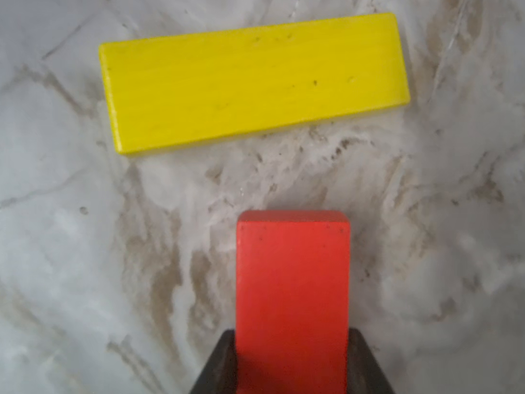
**Question:** What's the distance from my viewpoint to the red block seen at (293, 245), in cm?
**Answer:** Close to 8.3 cm.

**Question:** how big is the yellow block seen at (197, 86) lengthwise
Use cm.
**Answer:** close to 8.8 cm

